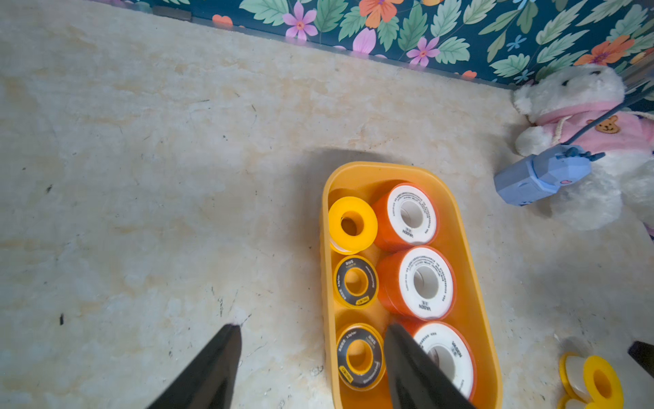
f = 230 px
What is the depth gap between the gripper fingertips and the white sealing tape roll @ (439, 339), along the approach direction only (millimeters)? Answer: Estimated 80 mm.
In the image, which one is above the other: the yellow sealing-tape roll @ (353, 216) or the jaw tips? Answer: In the image, the yellow sealing-tape roll @ (353, 216) is above the jaw tips.
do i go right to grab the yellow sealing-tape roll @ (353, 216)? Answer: Yep
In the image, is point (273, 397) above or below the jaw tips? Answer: Point (273, 397) appears below the jaw tips in the image.
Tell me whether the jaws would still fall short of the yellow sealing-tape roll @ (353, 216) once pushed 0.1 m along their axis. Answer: Yep
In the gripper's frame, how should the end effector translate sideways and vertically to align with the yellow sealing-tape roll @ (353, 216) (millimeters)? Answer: You'd move 42 mm right and 45 mm down.
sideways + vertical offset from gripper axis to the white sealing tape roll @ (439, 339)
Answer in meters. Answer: It's 0.119 m right and 0.122 m down in the gripper's frame.
